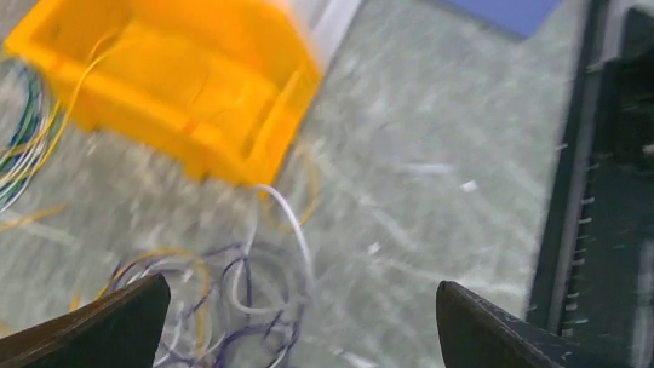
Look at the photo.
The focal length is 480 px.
What lateral offset separates the yellow bin at (205, 73) from the gripper's fingertips, in millimeters? left: 91 mm
Compute the depth of the yellow bin at (205, 73) in camera coordinates. (Unit: millimeters) approximately 389 mm
